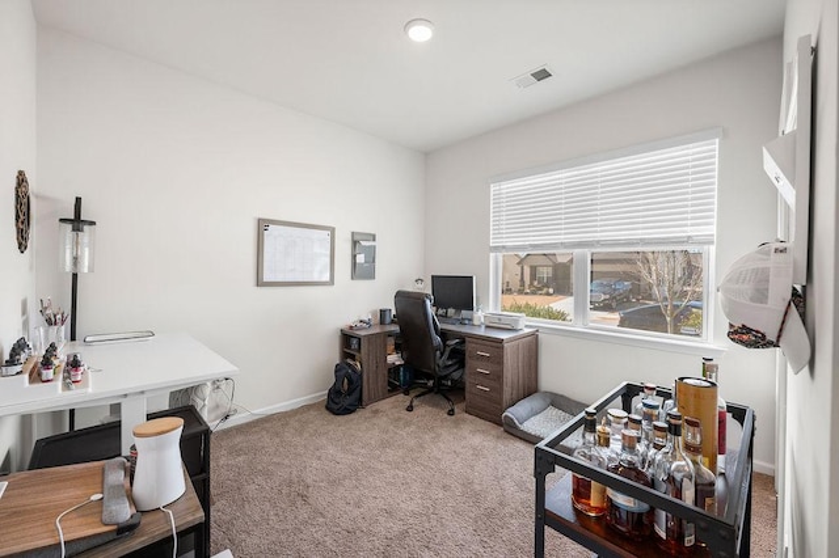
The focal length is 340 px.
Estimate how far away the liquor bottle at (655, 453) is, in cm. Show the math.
Edges: (661, 421), (650, 478)
Real size ≈ 15.0 cm
Apparent size = √((661 − 650)² + (478 − 421)²) = 58 px
Depth = focal length × real size / apparent size = 340 × 15.0 / 58 = 87.9 cm
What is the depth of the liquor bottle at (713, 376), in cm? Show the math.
Edges: (707, 357), (725, 471)
Real size ≈ 34.0 cm
Apparent size = √((725 − 707)² + (471 − 357)²) = 115 px
Depth = focal length × real size / apparent size = 340 × 34.0 / 115 = 100.5 cm
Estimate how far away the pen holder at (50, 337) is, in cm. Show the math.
Edges: (30, 339), (65, 339)
Real size ≈ 18.2 cm
Apparent size = 65 − 30 = 35 px
Depth = focal length × real size / apparent size = 340 × 18.2 / 35 = 176.8 cm
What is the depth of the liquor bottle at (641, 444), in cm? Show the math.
Edges: (632, 413), (643, 468)
Real size ≈ 15.8 cm
Apparent size = √((643 − 632)² + (468 − 413)²) = 56 px
Depth = focal length × real size / apparent size = 340 × 15.8 / 56 = 95.9 cm
